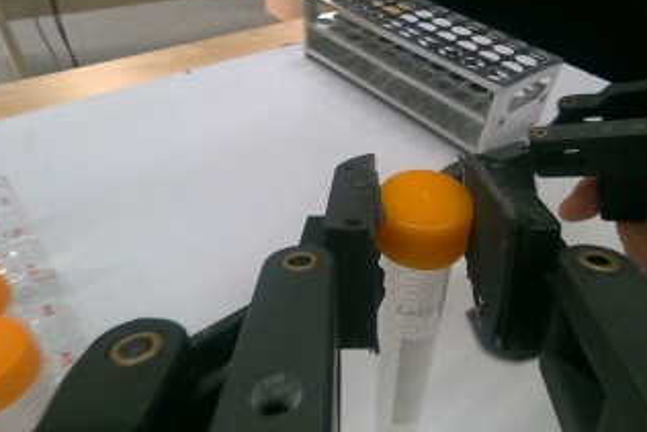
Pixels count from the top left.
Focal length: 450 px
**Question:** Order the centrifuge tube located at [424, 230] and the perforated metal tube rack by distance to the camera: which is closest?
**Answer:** It's the centrifuge tube.

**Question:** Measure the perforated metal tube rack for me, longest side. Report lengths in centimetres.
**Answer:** 25.6 centimetres, roughly.

